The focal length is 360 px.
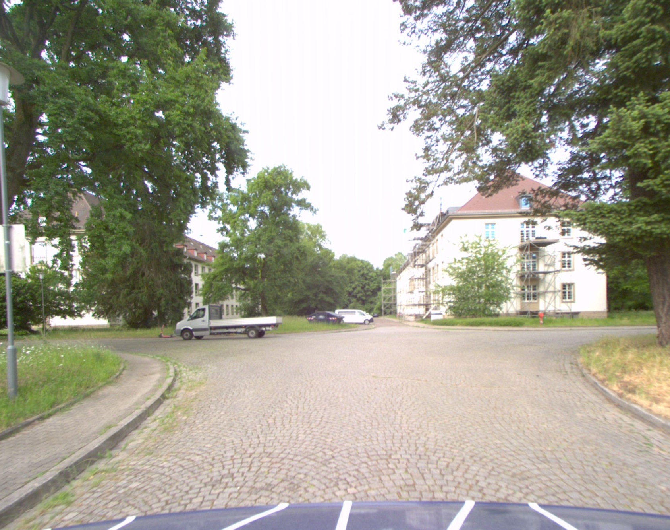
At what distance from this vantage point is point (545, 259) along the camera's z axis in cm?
3979

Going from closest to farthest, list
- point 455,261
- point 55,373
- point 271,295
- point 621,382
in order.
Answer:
point 621,382 < point 55,373 < point 455,261 < point 271,295

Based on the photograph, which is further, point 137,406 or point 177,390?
point 177,390

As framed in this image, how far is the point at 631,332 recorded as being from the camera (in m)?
21.3

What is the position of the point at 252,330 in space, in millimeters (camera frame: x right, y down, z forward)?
(-5347, 4277, 23277)

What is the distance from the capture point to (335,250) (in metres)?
74.8

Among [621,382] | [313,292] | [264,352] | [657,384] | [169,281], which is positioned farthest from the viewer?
[313,292]

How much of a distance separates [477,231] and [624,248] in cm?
3532

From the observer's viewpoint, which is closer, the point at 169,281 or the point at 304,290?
the point at 169,281

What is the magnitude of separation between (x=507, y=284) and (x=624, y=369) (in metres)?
26.5

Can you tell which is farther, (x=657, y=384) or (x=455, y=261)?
(x=455, y=261)

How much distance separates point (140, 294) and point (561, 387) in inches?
1306

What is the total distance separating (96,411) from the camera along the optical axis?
626 centimetres

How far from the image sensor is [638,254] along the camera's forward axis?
7.36 meters

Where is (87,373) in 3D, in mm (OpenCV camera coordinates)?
(-6127, 2697, 8867)

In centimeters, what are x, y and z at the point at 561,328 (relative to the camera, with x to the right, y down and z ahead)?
(1732, 482, 2664)

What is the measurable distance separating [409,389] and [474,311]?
28338 mm

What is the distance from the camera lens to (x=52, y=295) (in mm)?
32966

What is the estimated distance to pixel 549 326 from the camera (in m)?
27.3

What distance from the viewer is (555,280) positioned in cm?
3940

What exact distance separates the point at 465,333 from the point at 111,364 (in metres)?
20.8

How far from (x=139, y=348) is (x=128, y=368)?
9.28 metres

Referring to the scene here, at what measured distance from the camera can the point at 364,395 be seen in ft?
22.8
